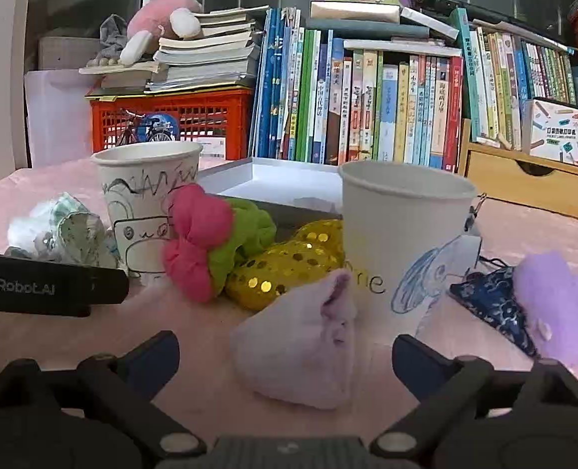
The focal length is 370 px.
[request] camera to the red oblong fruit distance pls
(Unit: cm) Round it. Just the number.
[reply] Not visible.
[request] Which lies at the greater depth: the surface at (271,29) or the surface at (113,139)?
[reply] surface at (113,139)
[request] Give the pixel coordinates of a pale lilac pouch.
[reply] (304,348)
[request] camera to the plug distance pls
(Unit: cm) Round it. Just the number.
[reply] No plug in this image.
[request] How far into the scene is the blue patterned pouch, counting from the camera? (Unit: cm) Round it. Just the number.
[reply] 21
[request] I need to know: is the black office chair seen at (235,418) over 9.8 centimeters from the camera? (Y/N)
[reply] No black office chair visible.
